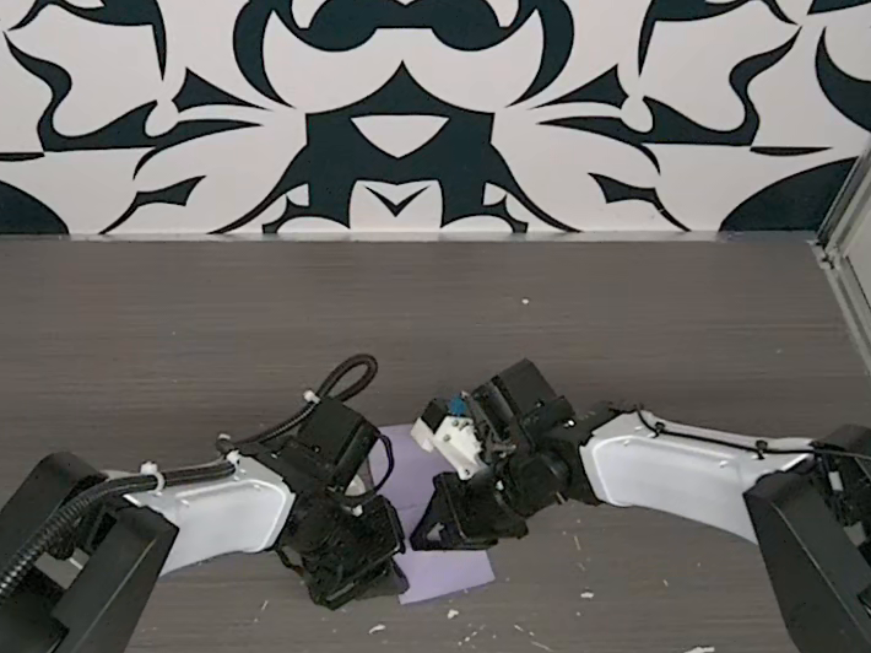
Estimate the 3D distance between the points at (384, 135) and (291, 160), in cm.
12.5
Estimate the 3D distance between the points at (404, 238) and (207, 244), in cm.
26.5
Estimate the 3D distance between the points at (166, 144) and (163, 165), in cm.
3.2
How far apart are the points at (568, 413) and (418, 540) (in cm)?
21.9
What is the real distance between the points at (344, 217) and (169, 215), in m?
0.236
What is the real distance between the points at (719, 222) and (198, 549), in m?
0.951
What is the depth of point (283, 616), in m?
0.911
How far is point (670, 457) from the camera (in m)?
0.634
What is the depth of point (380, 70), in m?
1.097
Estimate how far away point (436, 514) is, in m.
0.911
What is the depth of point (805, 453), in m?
0.563
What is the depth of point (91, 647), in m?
0.504
